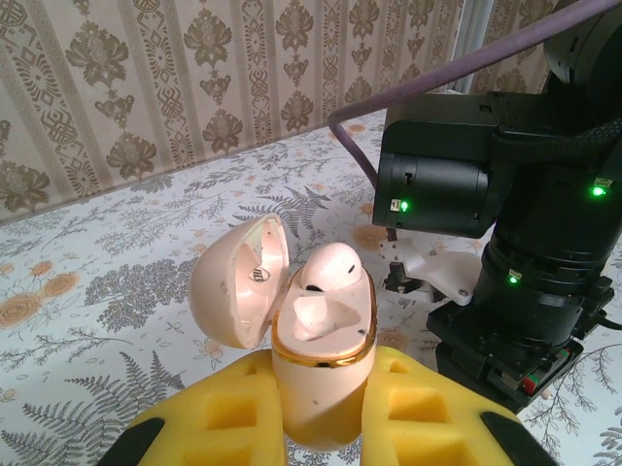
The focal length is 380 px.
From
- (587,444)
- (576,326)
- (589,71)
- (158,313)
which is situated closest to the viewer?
(589,71)

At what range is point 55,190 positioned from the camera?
20.01 inches

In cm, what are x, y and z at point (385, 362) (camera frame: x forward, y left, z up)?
(7.9, -1.5, -2.7)

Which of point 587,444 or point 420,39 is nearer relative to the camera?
point 587,444

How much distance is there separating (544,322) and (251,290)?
182mm

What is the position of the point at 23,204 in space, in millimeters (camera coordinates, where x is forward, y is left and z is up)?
(494, 383, 39)

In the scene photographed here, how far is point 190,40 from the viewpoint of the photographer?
19.94 inches

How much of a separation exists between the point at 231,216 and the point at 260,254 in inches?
14.84

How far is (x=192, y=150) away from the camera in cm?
59.3

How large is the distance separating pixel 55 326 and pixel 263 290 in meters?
0.340

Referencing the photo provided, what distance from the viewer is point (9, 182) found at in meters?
0.472

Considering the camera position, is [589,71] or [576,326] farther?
[576,326]

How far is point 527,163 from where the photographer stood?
180 millimetres

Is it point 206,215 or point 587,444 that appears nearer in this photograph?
point 587,444

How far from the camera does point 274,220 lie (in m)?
0.109

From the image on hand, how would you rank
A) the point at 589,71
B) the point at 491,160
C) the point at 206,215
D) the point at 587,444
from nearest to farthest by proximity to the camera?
the point at 589,71 → the point at 491,160 → the point at 587,444 → the point at 206,215

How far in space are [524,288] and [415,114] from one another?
110 millimetres

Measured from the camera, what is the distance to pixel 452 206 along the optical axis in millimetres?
183

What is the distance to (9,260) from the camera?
0.408 m

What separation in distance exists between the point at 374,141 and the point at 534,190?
18.45 inches

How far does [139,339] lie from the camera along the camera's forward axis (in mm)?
335

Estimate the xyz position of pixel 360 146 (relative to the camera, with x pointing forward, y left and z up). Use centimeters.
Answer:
(61.7, -7.5, 14.3)

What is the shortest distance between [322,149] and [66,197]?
1.236 feet
